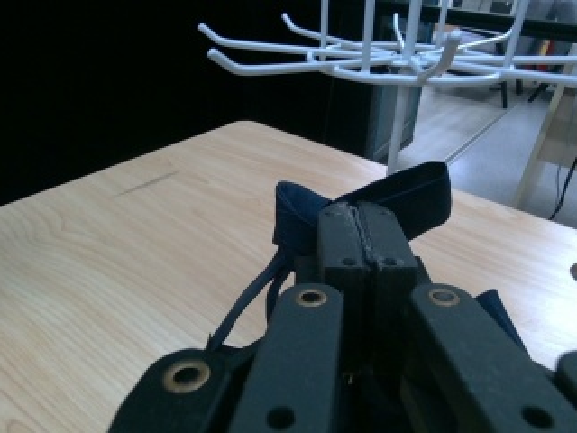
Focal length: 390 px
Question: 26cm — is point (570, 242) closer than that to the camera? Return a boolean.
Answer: false

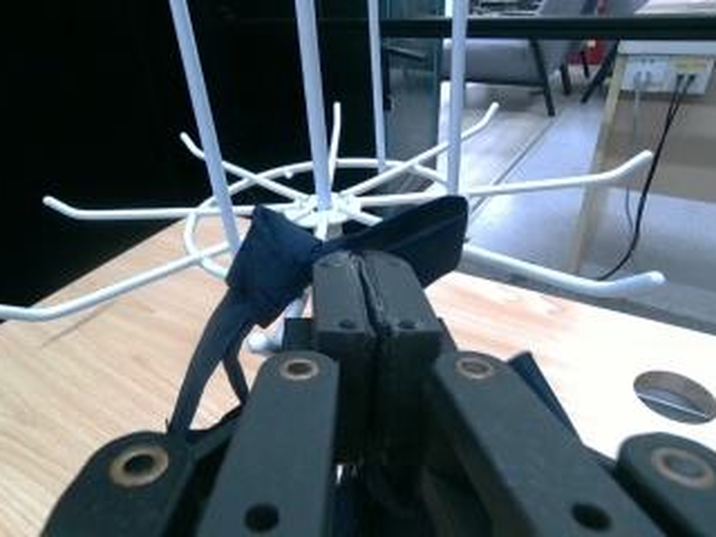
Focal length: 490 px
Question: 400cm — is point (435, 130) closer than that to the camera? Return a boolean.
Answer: true

